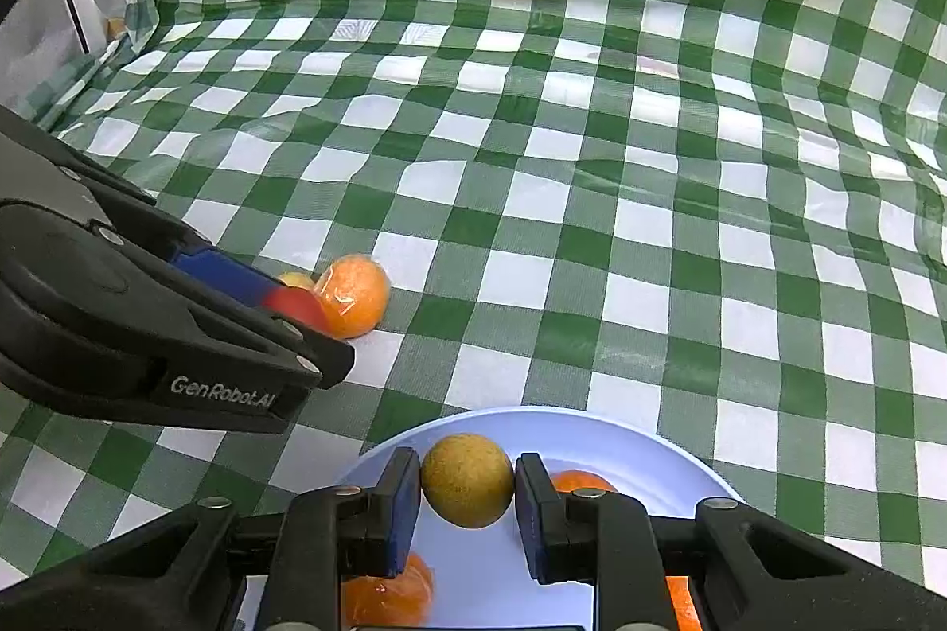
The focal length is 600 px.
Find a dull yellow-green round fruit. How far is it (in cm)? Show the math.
Location: (466, 473)
Endpoints: (434, 445), (502, 514)
Span in the image = √((502 - 434)² + (514 - 445)²) = 97 px
Actual span ≈ 2.4 cm
Distance from the camera = focal length × actual span / span in the image = 600 × 2.4 / 97 = 14.8 cm
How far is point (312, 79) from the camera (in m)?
0.405
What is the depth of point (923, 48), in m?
0.340
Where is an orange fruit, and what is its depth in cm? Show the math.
Location: (352, 290)
Endpoints: (341, 258), (367, 331)
Span in the image = √((367 - 341)² + (331 - 258)²) = 77 px
Actual span ≈ 3.6 cm
Distance from the camera = focal length × actual span / span in the image = 600 × 3.6 / 77 = 28.1 cm
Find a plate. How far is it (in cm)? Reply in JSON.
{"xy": [484, 587], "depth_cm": 20.7}
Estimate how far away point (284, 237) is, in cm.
31.6
